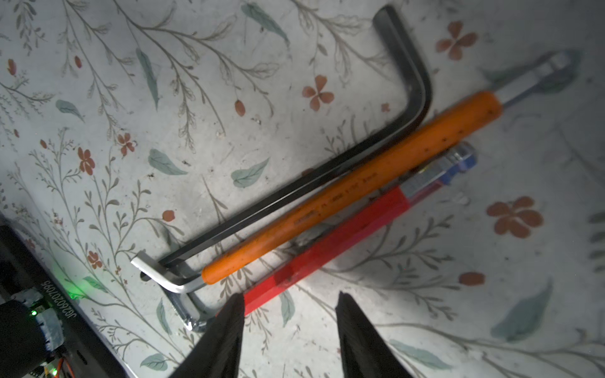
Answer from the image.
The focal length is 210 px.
> Range to the surface at (x=45, y=37)?
(A) 0.152 metres
(B) 0.297 metres
A
> camera to the surface at (x=500, y=273) distance pls
(A) 0.055 metres
(B) 0.088 metres
B
> camera to the surface at (x=528, y=346) distance pls
(A) 0.090 metres
(B) 0.044 metres
A
> How far away from the viewer does the surface at (x=63, y=256) sit?
(A) 0.191 metres
(B) 0.321 metres
A
> Looking at this photo, what's the depth of the surface at (x=491, y=367)?
(A) 0.059 metres
(B) 0.036 metres
(C) 0.154 metres
(D) 0.095 metres
D
> Is the surface at (x=168, y=126) more than 0.3 metres from where the picture was taken?
(A) No
(B) Yes
A
